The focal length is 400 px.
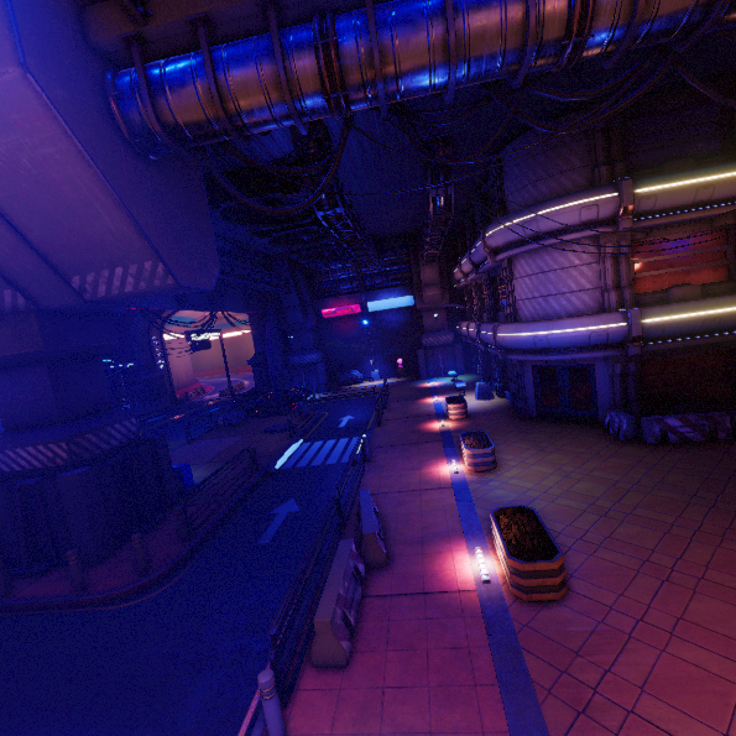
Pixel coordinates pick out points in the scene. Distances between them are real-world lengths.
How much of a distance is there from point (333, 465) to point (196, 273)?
9.68 m

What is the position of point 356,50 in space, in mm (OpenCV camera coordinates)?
(-231, -6505, 8174)

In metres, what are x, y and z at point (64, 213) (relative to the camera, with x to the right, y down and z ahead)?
(-6.87, -3.50, 9.02)

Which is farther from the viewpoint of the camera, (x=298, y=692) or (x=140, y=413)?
(x=140, y=413)

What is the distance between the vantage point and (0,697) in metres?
7.30

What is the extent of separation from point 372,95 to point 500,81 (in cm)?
327

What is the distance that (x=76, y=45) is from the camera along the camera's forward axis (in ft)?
26.6

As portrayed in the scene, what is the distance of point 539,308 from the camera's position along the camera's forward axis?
56.4ft

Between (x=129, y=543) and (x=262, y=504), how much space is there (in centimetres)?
418

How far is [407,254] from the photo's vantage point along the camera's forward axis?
118 feet

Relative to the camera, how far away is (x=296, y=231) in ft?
77.5

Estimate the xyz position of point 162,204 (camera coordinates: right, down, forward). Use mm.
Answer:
(-5308, -4217, 10280)

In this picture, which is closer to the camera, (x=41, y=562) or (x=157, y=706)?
(x=157, y=706)

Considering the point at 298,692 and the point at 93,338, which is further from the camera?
the point at 93,338

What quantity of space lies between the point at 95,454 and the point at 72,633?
17.6ft

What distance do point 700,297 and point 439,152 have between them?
1168cm

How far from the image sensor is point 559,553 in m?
7.40

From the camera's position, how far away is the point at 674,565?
307 inches

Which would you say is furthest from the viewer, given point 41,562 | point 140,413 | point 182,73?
point 140,413

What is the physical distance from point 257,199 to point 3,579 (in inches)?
606

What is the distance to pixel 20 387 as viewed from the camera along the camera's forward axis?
39.4 feet

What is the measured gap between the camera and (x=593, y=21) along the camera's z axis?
784cm

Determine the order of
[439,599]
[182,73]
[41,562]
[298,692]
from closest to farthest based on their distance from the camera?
1. [298,692]
2. [439,599]
3. [182,73]
4. [41,562]
